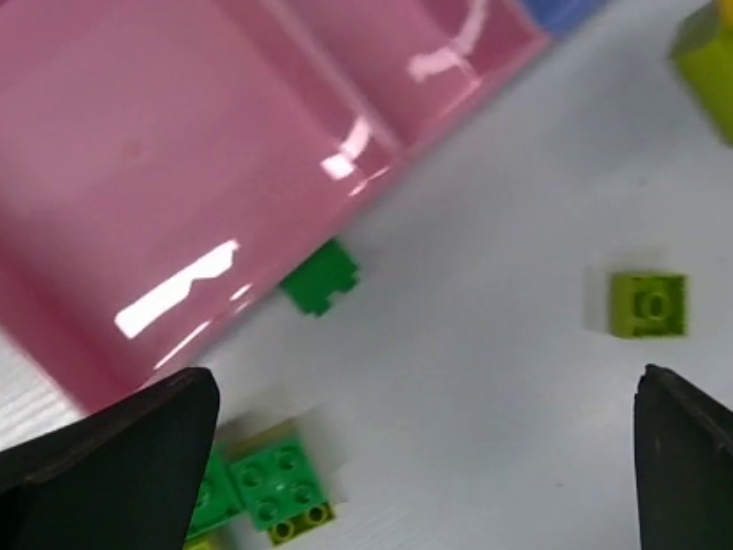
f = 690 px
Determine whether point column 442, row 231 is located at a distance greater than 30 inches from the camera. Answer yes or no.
No
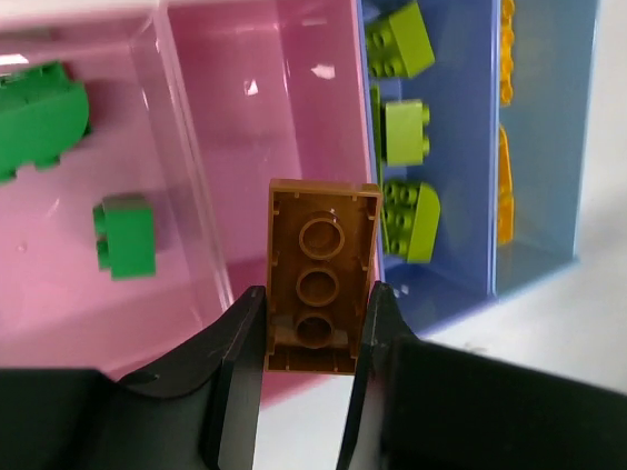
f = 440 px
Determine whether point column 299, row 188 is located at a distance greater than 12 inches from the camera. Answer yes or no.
No
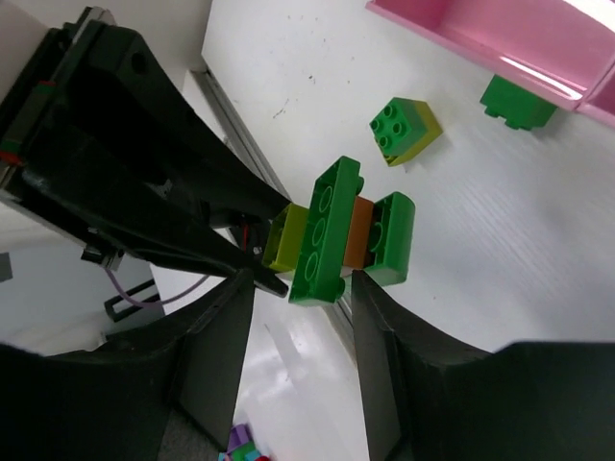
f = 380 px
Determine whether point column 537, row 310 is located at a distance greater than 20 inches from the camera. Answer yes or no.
No
